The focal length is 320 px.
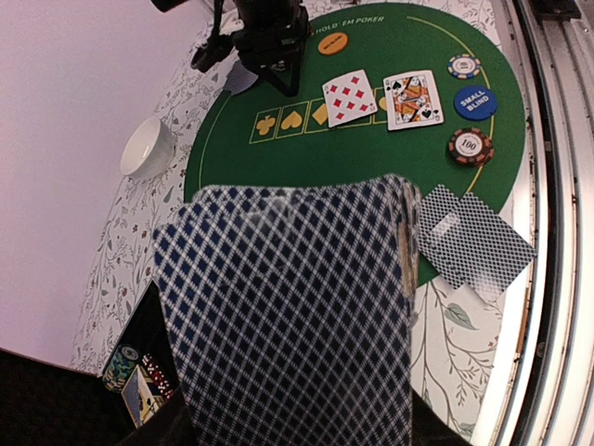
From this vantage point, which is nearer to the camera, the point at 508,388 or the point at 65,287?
the point at 508,388

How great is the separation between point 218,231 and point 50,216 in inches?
24.90

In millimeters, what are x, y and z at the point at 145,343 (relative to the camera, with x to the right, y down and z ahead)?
(-208, 173, 385)

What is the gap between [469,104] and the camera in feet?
0.93

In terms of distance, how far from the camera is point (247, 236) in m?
0.07

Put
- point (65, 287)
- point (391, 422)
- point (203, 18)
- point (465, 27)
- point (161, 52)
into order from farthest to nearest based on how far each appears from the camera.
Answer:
point (203, 18)
point (161, 52)
point (65, 287)
point (465, 27)
point (391, 422)

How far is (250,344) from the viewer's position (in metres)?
0.07

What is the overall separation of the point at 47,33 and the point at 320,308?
2.383ft

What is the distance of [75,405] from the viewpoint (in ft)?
1.01

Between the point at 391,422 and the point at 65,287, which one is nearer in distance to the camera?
the point at 391,422

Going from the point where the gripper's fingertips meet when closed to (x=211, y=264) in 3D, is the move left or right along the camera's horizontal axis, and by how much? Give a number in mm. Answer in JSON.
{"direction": "left", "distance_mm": 19}

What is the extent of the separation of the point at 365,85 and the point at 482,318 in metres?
0.29

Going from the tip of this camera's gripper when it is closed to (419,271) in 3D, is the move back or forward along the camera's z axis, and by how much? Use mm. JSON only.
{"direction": "forward", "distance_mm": 168}

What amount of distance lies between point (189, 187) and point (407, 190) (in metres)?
0.45

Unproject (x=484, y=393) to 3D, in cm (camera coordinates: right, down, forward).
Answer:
(15.2, 13.9, 19.6)

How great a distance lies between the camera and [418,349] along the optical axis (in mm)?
239

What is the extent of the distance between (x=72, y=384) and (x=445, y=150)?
0.56m

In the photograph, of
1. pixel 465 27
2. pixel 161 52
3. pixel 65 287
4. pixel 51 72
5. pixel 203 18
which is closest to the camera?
pixel 465 27

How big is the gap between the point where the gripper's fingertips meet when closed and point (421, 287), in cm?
19.7

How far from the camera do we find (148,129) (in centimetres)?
52.0

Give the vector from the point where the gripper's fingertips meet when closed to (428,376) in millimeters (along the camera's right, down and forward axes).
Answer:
(111, 79, 131)

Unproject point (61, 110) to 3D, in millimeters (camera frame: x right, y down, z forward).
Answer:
(-466, -218, 489)

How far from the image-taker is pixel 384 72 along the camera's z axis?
360 millimetres

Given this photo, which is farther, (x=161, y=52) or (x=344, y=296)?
(x=161, y=52)

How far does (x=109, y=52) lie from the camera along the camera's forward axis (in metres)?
0.55

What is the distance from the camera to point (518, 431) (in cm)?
17.7

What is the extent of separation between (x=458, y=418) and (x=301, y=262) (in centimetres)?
24.1
